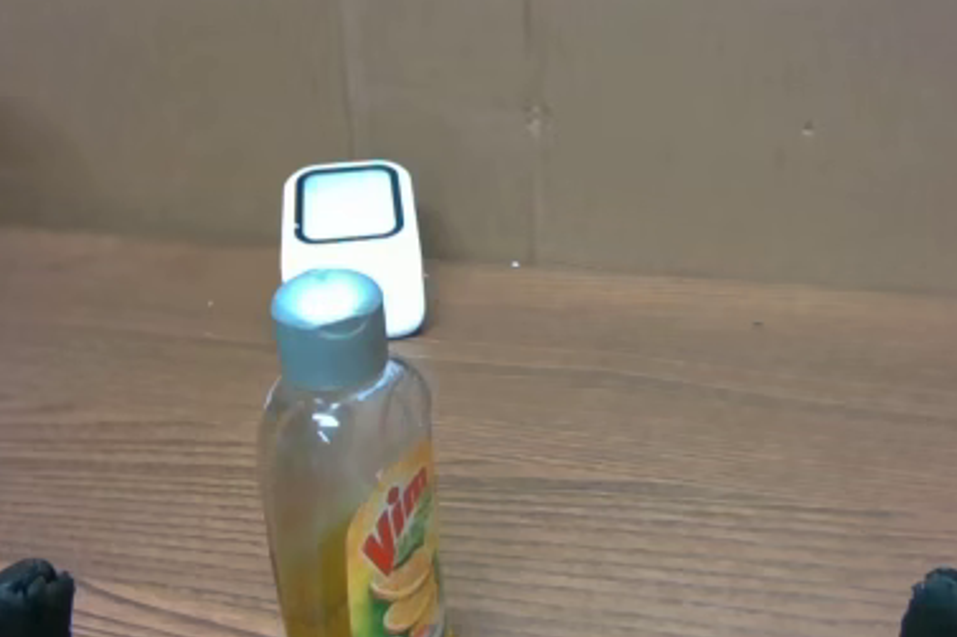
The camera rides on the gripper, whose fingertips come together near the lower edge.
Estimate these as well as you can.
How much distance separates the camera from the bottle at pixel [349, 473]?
23.4 cm or so.
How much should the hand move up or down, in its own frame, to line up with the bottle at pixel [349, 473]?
It's 6.9 cm down.
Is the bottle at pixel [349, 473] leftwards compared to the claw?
Yes.
